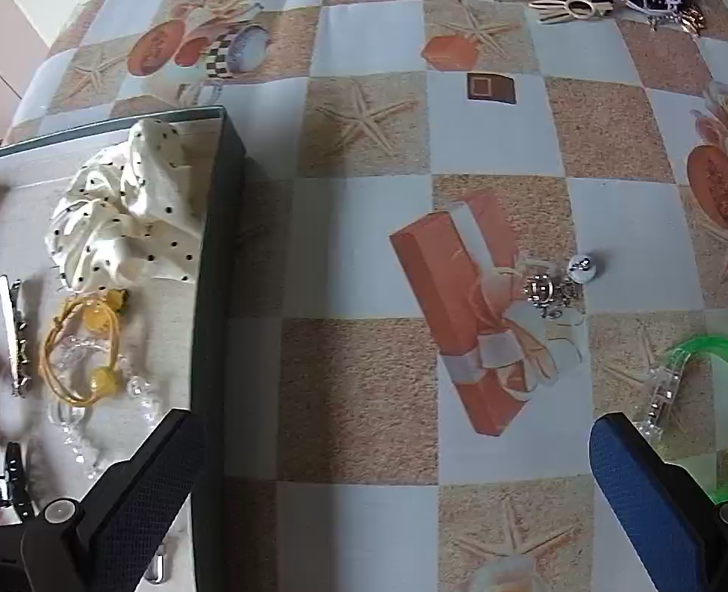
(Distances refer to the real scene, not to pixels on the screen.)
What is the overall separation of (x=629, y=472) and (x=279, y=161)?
195mm

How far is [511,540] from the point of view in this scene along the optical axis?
15.6 cm

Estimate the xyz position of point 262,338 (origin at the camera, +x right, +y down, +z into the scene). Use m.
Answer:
(-0.042, 0.018, 0.189)

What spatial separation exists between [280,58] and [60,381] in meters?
0.21

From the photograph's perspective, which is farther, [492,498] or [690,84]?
[690,84]

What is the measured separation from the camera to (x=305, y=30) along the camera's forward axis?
0.795 ft

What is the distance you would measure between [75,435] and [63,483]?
26mm

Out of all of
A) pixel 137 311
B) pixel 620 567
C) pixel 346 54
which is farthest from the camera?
pixel 346 54

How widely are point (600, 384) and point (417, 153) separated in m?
0.13

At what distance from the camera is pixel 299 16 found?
247 mm

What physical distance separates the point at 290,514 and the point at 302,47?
0.787 ft

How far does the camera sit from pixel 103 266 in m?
0.16

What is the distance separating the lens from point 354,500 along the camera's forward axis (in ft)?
0.55

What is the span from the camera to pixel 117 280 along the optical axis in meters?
0.16

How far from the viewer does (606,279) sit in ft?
0.60

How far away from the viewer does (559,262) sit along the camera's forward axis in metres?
0.19

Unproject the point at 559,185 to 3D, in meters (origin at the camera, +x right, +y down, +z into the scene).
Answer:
(0.091, -0.051, 0.197)

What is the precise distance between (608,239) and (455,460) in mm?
119

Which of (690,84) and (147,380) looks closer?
(147,380)

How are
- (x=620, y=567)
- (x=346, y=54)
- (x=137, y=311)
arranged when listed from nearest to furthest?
(x=620, y=567), (x=137, y=311), (x=346, y=54)

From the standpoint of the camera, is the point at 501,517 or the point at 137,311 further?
the point at 137,311

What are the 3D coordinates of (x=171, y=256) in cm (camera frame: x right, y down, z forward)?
(-7.4, -1.5, 16.6)

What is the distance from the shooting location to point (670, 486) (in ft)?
0.22
